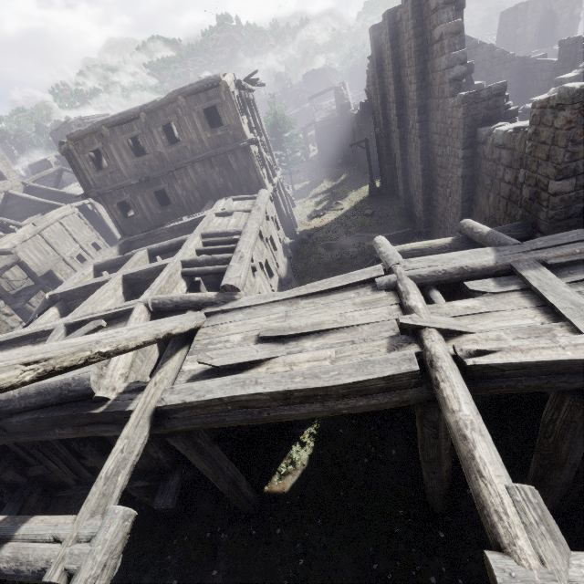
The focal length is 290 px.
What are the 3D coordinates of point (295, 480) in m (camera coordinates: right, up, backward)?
(0.09, -5.54, -8.59)

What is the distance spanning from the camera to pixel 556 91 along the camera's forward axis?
45.0 ft

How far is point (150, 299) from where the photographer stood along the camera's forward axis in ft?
23.7

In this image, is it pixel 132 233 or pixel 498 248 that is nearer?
pixel 498 248

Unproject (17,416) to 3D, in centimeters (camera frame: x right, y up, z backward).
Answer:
(-540, -245, -575)

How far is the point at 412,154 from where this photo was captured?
1762 cm

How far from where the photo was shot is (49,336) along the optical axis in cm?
717

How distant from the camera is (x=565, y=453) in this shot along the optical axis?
4.86 metres

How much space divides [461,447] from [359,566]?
19.2ft

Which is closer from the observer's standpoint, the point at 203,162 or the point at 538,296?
the point at 538,296

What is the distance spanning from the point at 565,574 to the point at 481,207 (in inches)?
439

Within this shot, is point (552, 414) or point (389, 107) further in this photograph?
point (389, 107)

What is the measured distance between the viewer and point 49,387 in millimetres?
5531

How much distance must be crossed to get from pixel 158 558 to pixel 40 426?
521cm

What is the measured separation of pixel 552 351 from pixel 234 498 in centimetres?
752

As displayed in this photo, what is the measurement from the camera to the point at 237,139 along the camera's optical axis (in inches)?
590

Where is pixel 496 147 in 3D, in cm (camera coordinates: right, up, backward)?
(633, 447, -902)

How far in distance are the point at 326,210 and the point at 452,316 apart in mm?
22966

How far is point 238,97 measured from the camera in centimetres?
1538

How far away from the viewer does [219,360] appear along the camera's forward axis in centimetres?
526

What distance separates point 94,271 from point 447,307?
1239cm

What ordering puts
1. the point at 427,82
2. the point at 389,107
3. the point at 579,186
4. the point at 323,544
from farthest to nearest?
1. the point at 389,107
2. the point at 427,82
3. the point at 323,544
4. the point at 579,186

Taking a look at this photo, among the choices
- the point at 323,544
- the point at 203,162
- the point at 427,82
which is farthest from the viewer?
the point at 203,162
